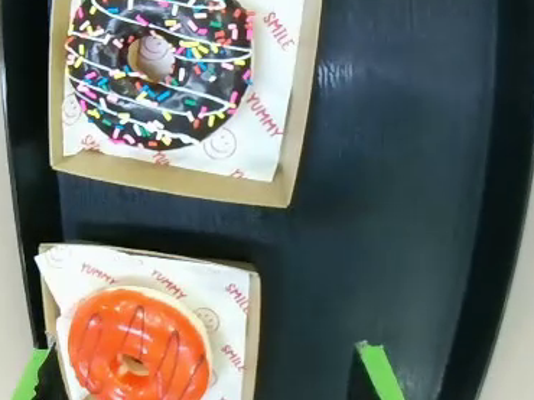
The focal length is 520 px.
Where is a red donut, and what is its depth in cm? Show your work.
Pixel: (139, 348)
Opposite edges: (68, 336), (210, 372)
Span in pixels = sqrt((210 - 68)**2 + (372 - 336)**2) = 146 px
Actual span ~ 8.8 cm
Depth = focal length * actual span / span in pixels = 520 * 8.8 / 146 = 31.3 cm
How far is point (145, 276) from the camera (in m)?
0.29
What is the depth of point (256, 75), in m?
0.25
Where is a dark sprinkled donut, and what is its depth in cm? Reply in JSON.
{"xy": [171, 2], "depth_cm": 22.8}
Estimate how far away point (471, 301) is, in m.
0.27
